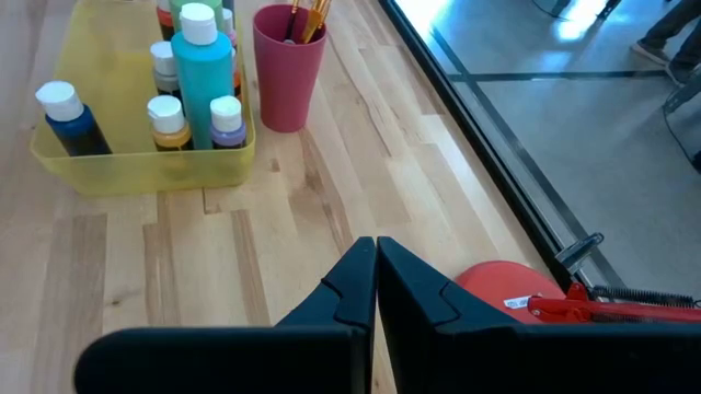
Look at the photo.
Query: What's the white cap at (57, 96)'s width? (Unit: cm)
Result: 3 cm
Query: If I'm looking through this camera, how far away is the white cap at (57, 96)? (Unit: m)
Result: 0.29 m
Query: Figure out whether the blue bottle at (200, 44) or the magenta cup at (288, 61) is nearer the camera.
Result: the blue bottle
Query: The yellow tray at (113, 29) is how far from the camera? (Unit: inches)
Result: 18 in
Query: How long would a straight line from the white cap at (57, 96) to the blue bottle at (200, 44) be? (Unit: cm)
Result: 12 cm
